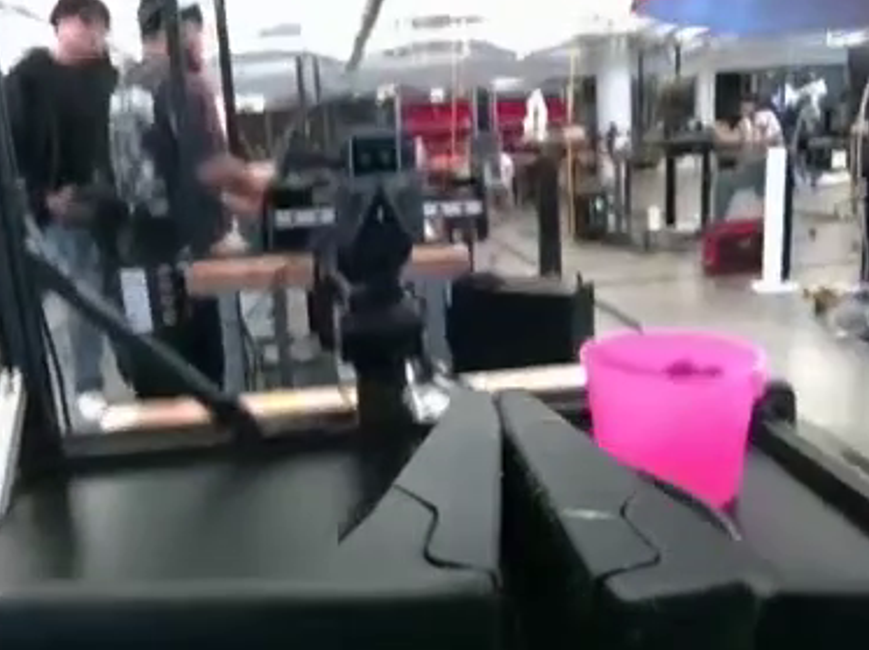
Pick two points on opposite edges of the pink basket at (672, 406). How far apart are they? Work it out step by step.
Physical size ≈ 12.9 cm
Opposite edges: (587, 386), (749, 427)
Size in pixels = √((749 - 587)² + (427 - 386)²) = 167 px
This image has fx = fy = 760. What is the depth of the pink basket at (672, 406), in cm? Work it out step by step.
Depth = focal length · physical size / size in pixels = 760 · 12.9 / 167 = 58.7 cm
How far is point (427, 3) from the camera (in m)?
4.429
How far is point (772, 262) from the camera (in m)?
4.522
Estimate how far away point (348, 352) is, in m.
0.779
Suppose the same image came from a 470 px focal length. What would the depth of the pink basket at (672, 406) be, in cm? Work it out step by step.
Depth = focal length · physical size / size in pixels = 470 · 12.9 / 167 = 36.3 cm
